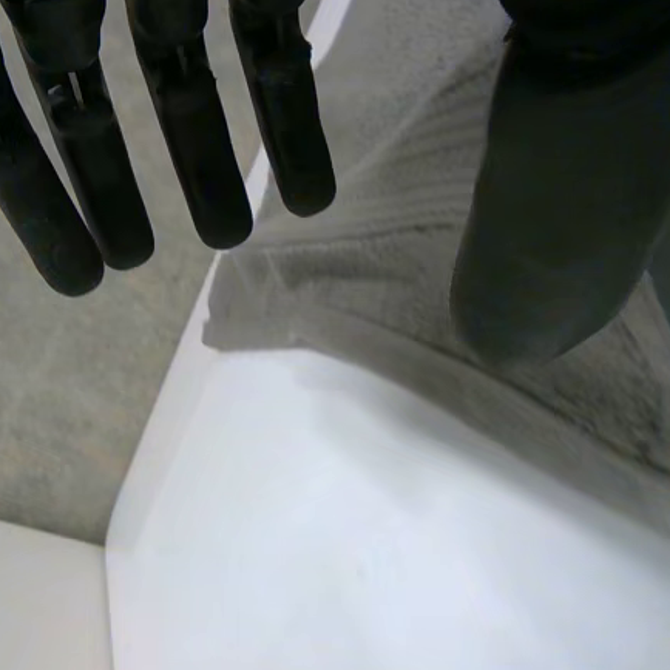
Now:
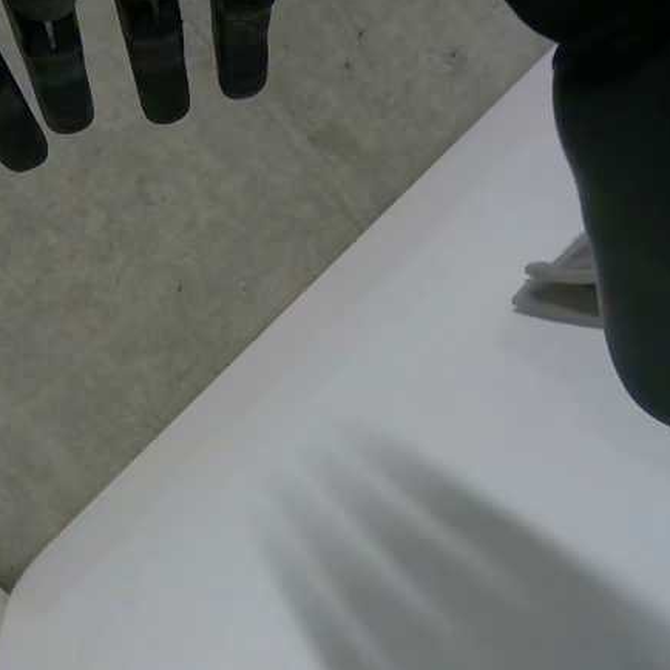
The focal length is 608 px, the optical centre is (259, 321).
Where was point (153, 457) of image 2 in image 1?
[180, 365]
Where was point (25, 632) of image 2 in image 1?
[125, 570]
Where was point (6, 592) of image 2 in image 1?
[101, 545]
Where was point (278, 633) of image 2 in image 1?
[341, 450]
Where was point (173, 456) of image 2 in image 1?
[196, 353]
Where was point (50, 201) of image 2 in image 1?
out of view
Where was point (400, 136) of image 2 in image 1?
out of view
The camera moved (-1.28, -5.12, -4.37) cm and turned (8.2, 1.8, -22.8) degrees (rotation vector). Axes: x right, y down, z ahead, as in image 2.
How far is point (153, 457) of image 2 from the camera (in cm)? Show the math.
In image 1: (180, 365)
Lens distortion: small
With the camera's turn undone = (180, 365) rotated by (-8.2, -1.8, 22.8) degrees = (131, 413)
Parallax in y = 413 - 457 = -44 px
Pixels from centre = 413 - 321 = 92 px
Depth = (focal length · move down - pixels from centre · move ahead) / parallax = (608 · (-5.12) - 92 · (-4.37)) / (-44) = (-3112.96 - (-402.04)) / (-44) = -2710.92 / (-44) = 61.6 cm
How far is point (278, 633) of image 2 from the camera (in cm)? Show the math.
In image 1: (341, 450)
Lens distortion: small
With the camera's turn undone = (341, 450) rotated by (-8.2, -1.8, 22.8) degrees = (249, 561)
Parallax in y = 561 - 633 = -72 px
Pixels from centre = 561 - 321 = 240 px
Depth = (focal length · move down - pixels from centre · move ahead) / parallax = (608 · (-5.12) - 240 · (-4.37)) / (-72) = (-3112.96 - (-1048.8)) / (-72) = -2064.16 / (-72) = 28.7 cm
